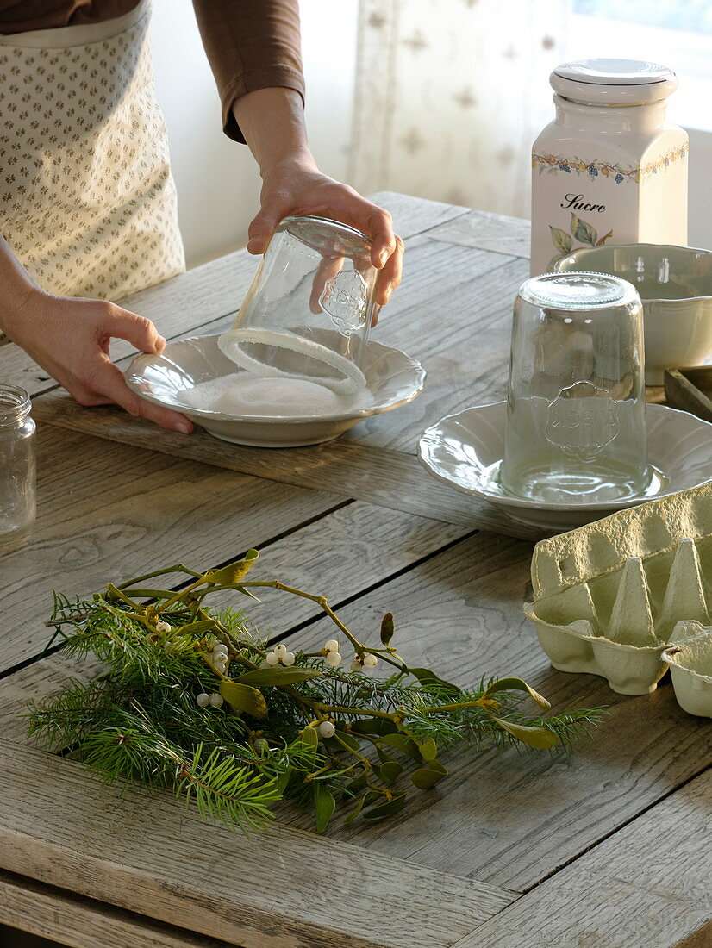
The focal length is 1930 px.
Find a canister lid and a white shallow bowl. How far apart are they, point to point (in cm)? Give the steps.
Canister lid: pixel (614, 82), depth ~ 156.6 cm
White shallow bowl: pixel (266, 428), depth ~ 142.9 cm
Difference in the image plane ~ 39.5 cm
Depth difference = 156.6 - 142.9 = 13.7 cm
Straight-line distance = sqrt(difference in the image plane**2 + depth difference**2) = sqrt(39.5**2 + 13.7**2) = 41.8 cm
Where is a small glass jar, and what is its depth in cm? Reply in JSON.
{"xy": [577, 392], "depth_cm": 130.0}
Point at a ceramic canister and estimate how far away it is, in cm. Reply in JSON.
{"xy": [608, 161], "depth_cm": 157.5}
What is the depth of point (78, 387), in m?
1.52
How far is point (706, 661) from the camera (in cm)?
111.9
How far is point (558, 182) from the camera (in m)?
1.60
